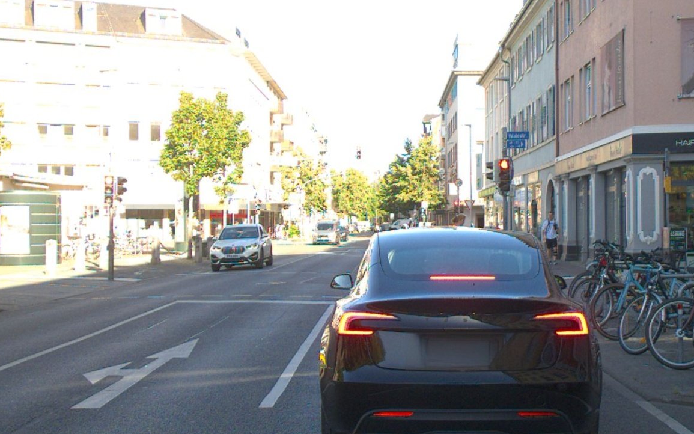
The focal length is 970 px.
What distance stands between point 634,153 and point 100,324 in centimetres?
1659

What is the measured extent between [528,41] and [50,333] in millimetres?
36832

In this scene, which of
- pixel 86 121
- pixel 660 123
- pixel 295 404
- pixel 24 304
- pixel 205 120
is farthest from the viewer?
pixel 86 121

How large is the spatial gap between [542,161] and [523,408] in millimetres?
38926

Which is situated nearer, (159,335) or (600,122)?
(159,335)

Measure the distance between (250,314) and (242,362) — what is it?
5.69 metres

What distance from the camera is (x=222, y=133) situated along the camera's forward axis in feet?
148

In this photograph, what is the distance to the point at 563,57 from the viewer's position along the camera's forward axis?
37943 mm

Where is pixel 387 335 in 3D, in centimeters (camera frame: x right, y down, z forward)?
(25, 67, 579)

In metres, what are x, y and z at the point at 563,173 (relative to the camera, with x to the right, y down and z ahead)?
(8.40, -1.62, 37.06)

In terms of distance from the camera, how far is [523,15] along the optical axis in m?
46.5

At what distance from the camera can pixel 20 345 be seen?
43.8 ft

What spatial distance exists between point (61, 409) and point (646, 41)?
73.1 ft

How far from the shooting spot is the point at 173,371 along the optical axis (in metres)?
10.2

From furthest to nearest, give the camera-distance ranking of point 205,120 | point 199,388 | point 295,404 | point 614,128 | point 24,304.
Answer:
point 205,120
point 614,128
point 24,304
point 199,388
point 295,404

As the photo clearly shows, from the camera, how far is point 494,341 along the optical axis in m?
5.71

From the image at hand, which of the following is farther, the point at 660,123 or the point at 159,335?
the point at 660,123

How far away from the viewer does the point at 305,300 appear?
18.7 meters

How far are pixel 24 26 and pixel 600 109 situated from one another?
61.8 m

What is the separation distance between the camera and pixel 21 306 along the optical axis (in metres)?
20.6

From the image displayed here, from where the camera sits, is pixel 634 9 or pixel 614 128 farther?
pixel 614 128

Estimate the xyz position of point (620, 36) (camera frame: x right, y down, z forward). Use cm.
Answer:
(815, -513, 2844)

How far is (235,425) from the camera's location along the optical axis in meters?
7.42
